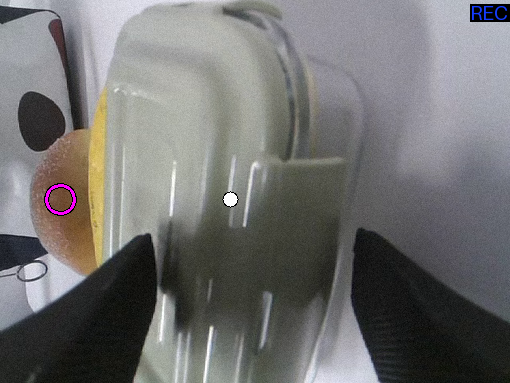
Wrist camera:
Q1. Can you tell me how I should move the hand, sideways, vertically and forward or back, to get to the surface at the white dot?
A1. Left 0.005 meters, up 0.031 meters and back 0.020 meters

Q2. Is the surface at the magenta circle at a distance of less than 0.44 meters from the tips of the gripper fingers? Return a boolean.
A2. True

